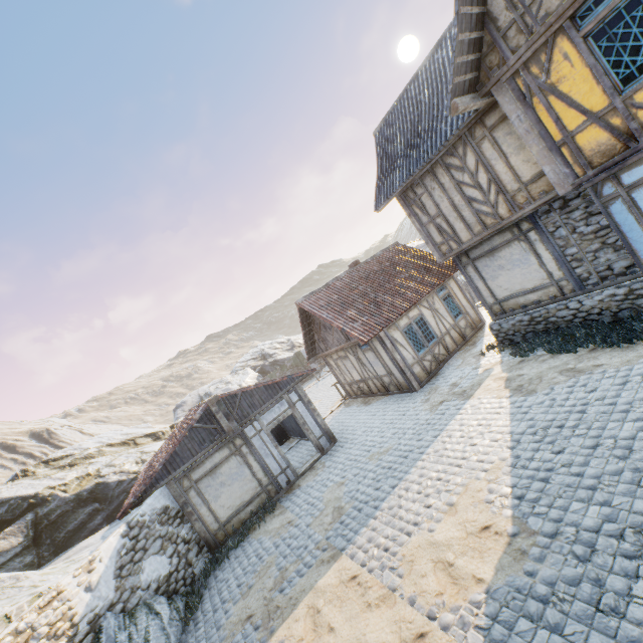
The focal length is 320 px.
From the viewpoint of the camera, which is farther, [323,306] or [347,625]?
[323,306]

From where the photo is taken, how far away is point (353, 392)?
57.7 feet

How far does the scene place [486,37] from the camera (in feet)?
23.4

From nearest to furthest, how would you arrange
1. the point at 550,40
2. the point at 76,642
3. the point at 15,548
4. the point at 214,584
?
the point at 550,40 < the point at 76,642 < the point at 214,584 < the point at 15,548

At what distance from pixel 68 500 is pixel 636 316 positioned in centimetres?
2664

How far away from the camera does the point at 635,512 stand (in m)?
4.52

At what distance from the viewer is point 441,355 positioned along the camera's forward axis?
14281 mm

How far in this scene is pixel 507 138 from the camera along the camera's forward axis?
28.0 feet

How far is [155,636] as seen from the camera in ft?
25.9

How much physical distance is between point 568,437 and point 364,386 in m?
10.4

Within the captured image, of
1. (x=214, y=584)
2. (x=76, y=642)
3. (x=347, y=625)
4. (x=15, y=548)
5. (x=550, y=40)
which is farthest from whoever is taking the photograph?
(x=15, y=548)

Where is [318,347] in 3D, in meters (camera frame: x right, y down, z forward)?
(-0.14, 1.39, 17.39)

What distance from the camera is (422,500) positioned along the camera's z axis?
731cm

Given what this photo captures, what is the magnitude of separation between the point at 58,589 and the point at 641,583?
1085 cm

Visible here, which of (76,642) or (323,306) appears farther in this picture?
(323,306)

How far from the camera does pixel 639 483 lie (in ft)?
15.9

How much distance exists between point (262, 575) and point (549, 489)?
7.18 metres

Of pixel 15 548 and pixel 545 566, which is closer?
pixel 545 566

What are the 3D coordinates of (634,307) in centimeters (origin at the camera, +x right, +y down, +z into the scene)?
(843, -37, 866)

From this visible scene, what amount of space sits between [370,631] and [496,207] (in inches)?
413

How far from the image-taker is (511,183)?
29.5 feet

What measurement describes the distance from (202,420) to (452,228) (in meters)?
11.1

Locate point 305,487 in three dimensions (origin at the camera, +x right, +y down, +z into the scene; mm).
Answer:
(-556, 5940, 11484)
